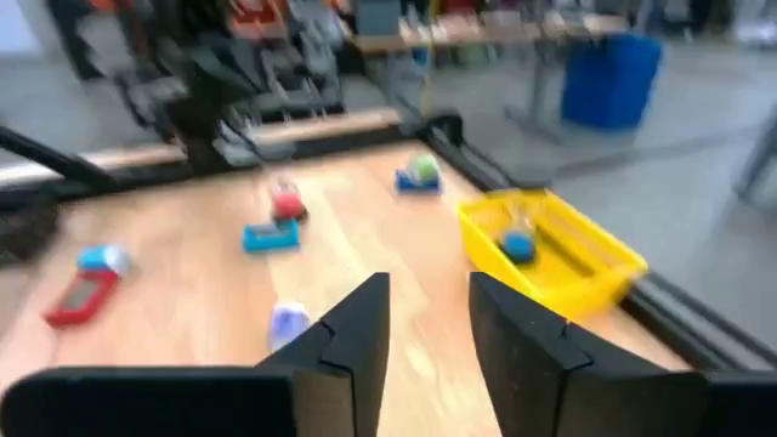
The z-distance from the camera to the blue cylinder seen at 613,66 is 2.51 m.
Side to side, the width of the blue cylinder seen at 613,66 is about 0.57 m.
